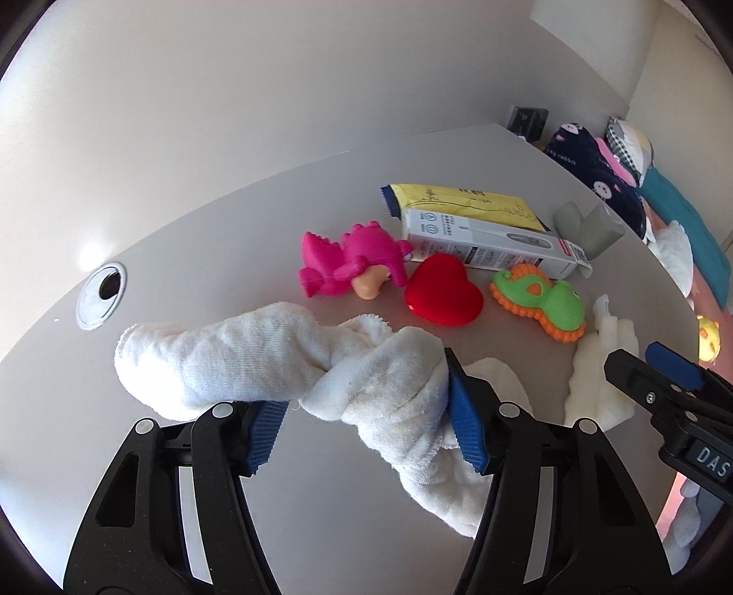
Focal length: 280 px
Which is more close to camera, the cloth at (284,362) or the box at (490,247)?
cloth

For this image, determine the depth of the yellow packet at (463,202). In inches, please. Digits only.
7.9

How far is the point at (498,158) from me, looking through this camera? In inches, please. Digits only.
12.1

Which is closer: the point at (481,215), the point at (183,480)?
point at (183,480)

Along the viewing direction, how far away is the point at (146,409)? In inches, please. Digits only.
4.7

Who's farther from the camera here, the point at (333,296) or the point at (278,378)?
point at (333,296)

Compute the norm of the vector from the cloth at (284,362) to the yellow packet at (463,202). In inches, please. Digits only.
7.1

